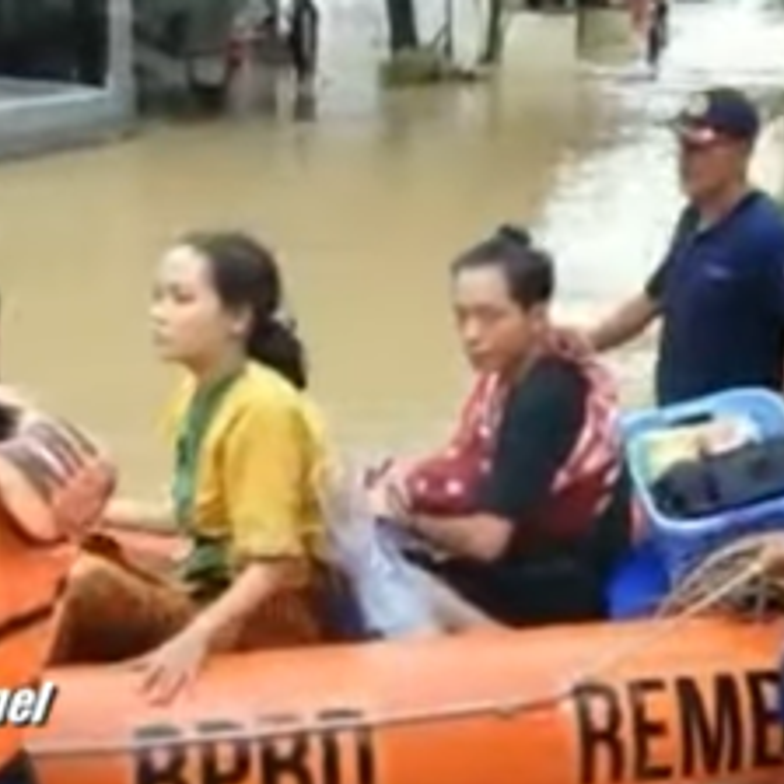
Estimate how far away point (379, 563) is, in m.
4.992
